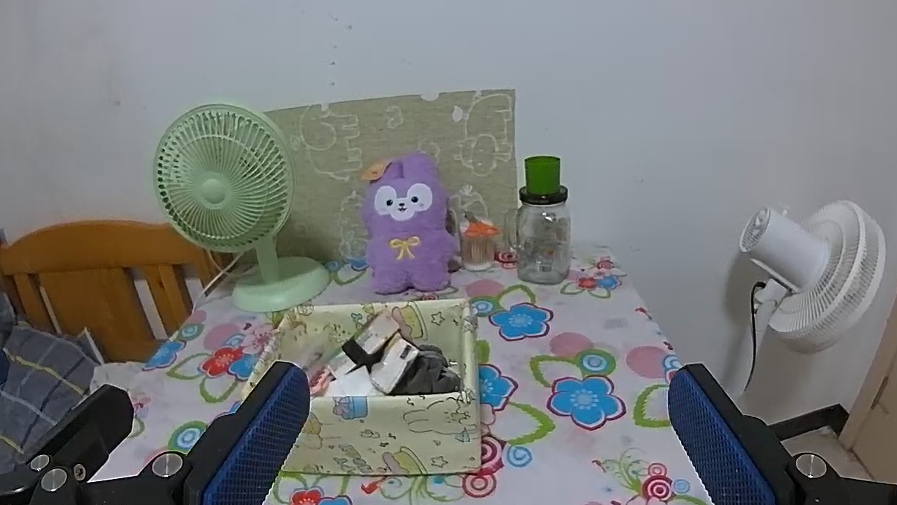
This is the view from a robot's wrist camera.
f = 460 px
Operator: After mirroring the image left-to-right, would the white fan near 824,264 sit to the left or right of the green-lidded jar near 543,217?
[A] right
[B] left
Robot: [B]
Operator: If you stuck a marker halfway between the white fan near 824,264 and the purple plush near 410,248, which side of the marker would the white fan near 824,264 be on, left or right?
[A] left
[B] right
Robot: [B]
